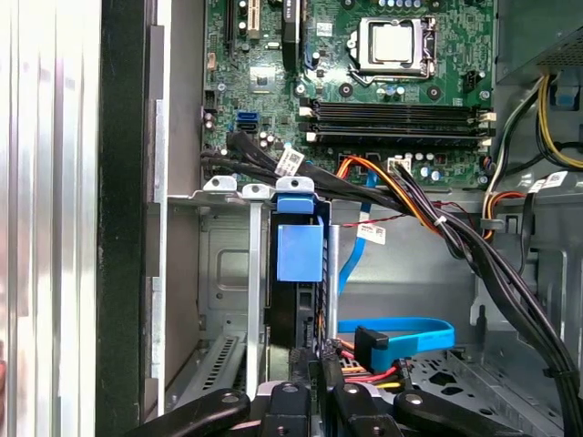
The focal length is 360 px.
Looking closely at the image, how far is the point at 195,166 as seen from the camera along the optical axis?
0.29m

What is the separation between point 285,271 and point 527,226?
179 millimetres

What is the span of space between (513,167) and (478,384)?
0.607 ft

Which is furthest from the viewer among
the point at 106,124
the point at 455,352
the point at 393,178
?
the point at 455,352

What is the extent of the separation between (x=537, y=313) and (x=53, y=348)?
15.24 inches

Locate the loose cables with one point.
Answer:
(436,219)

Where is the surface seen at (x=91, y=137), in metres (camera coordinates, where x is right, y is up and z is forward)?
(-0.180, 0.078, 0.324)

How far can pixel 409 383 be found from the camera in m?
0.17

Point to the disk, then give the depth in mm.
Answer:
(299,273), 166 mm

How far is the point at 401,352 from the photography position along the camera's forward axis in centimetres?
16.6

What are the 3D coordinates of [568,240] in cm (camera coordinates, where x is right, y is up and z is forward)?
(16.9, -1.0, 21.7)

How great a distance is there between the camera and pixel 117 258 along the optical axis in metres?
0.15

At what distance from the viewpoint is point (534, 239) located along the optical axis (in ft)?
0.81

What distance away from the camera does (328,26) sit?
30.3cm

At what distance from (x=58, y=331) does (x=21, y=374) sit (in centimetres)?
5.2

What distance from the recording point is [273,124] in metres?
0.30

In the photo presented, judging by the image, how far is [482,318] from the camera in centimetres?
26.9

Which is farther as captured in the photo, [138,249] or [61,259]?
[61,259]

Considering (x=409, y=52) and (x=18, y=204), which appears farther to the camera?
(x=18, y=204)
